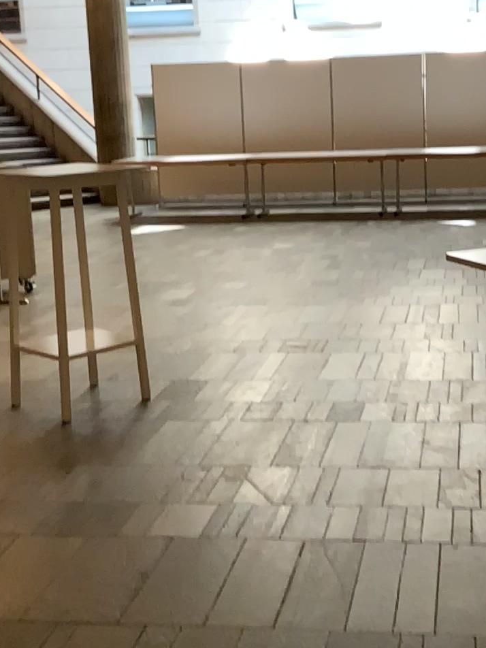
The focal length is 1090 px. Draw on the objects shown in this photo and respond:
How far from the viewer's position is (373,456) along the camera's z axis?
4.52 m

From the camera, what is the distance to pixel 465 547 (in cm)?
362

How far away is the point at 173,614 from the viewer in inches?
130

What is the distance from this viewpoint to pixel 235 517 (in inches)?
157

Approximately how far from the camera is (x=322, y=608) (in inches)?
129

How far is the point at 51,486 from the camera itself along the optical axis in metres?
4.40
